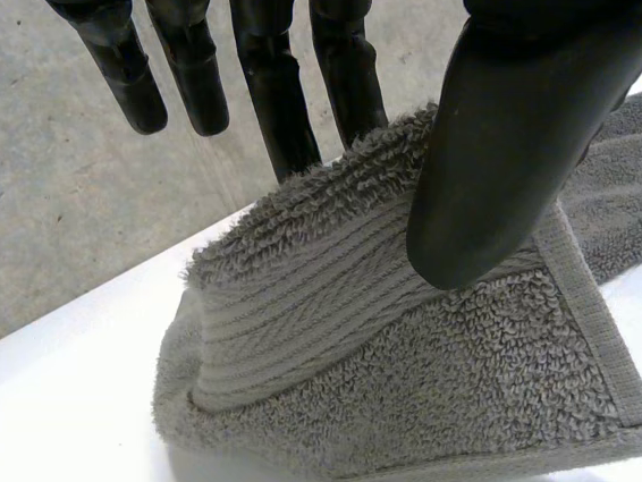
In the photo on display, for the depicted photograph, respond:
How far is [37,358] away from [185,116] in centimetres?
35.1

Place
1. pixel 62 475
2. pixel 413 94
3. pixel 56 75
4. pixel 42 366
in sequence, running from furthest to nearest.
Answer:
pixel 413 94 > pixel 56 75 > pixel 42 366 > pixel 62 475

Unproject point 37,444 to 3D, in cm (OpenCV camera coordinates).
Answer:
(-21.4, 15.3, 34.1)

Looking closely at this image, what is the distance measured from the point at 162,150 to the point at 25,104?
16.2 cm

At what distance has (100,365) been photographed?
16.28 inches

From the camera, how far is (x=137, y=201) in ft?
1.990

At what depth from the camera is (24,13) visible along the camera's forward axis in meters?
0.515

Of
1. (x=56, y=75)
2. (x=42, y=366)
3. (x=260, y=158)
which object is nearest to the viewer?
(x=42, y=366)

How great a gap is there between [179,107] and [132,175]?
0.114 meters

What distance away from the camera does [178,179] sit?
631 mm

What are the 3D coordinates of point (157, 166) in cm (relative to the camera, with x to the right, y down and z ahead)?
(-22.4, -10.3, 61.3)

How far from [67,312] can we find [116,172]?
186mm

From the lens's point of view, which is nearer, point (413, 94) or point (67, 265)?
point (67, 265)

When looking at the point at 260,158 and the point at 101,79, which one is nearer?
the point at 101,79

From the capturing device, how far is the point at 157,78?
0.598 meters

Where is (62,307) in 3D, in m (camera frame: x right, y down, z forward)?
(-0.327, 0.085, 0.570)

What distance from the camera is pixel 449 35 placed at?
0.863 metres

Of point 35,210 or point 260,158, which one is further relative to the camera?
point 260,158

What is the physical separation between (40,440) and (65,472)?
0.055m

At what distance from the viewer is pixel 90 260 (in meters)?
0.586

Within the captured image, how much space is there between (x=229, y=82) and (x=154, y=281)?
1.010ft

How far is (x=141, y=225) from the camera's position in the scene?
0.612m

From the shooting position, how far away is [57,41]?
535 mm
